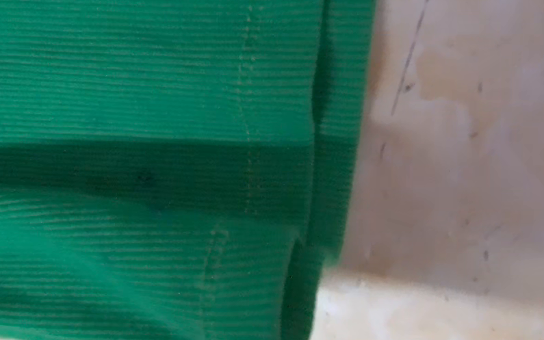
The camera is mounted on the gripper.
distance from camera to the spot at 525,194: 0.111 m
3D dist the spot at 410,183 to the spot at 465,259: 0.024 m
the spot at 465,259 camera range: 0.118 m
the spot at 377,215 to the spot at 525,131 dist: 0.038 m
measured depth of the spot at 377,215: 0.117 m
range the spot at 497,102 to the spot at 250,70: 0.056 m
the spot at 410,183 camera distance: 0.113 m
